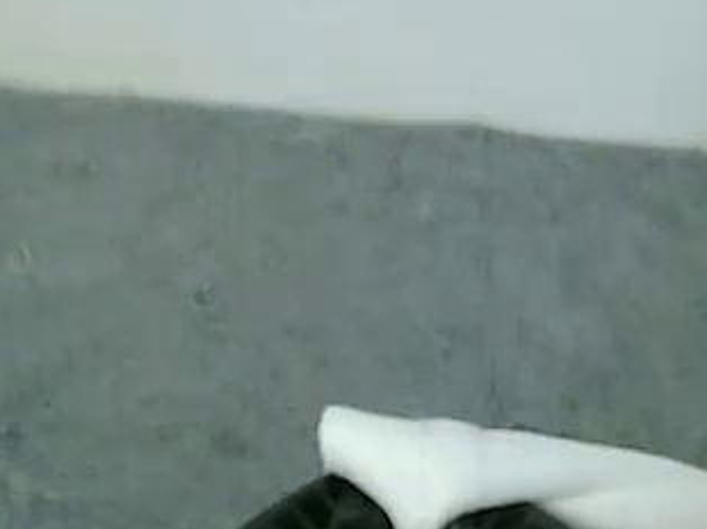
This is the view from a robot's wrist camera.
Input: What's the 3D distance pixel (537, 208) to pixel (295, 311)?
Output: 0.119 m
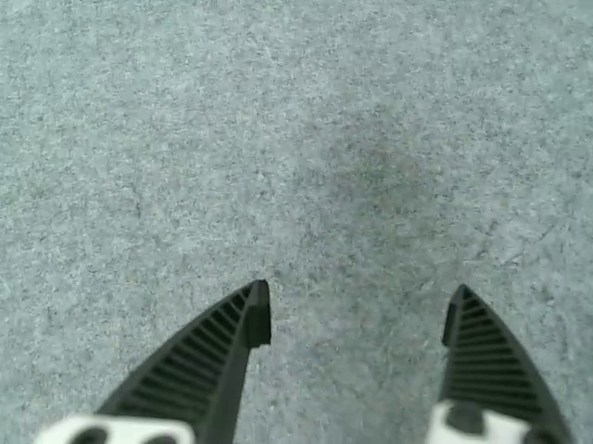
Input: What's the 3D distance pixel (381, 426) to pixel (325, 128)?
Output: 0.228 m
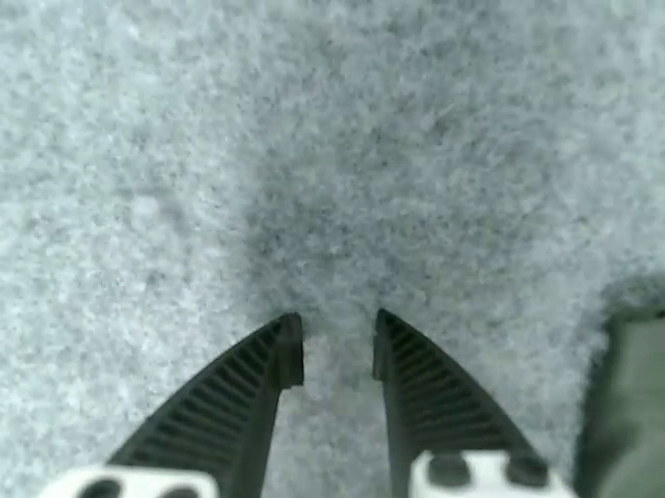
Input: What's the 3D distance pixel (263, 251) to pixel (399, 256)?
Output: 0.034 m
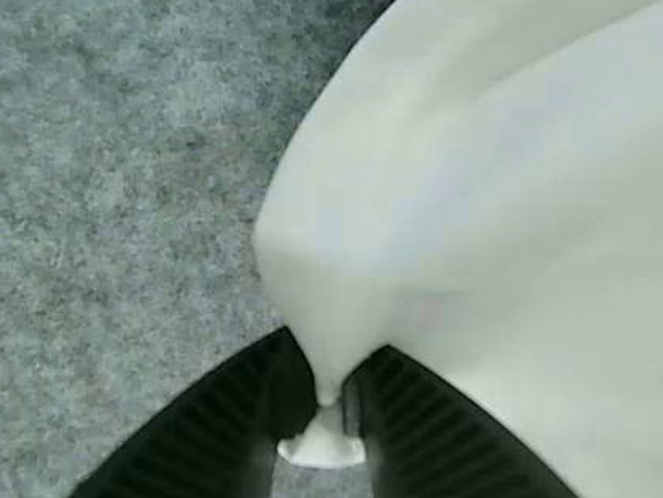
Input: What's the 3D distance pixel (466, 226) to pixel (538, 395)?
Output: 0.040 m
